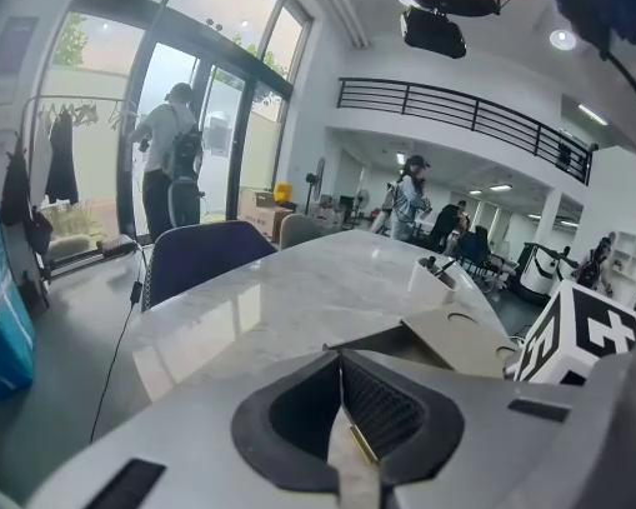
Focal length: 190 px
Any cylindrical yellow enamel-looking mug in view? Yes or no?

no

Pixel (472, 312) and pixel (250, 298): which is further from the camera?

Pixel (472, 312) is the farther one.

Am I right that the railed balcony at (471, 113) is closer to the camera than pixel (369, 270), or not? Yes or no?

no

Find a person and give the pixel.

(171, 156)

